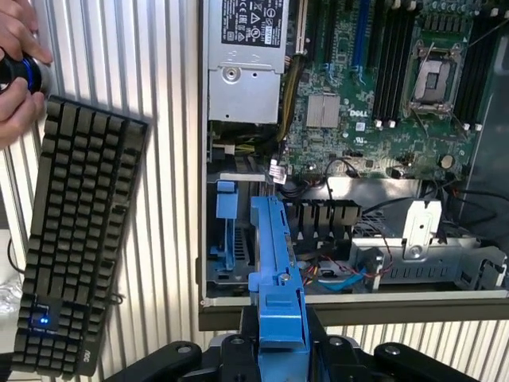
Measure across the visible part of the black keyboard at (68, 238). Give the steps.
Actual span ≈ 12.2 cm
Edge pixels: (31, 232), (119, 247)
Span in pixels = sqrt((119 - 31)^2 + (247 - 232)^2) = 89 px
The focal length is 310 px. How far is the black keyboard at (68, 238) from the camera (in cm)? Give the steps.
Depth = focal length * actual span / span in pixels = 310 * 12.2 / 89 = 42.5 cm
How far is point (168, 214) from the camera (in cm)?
49.1
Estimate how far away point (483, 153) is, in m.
0.471
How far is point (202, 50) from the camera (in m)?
0.267
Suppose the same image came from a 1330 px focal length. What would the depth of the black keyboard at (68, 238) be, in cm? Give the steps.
Depth = focal length * actual span / span in pixels = 1330 * 12.2 / 89 = 182.3 cm
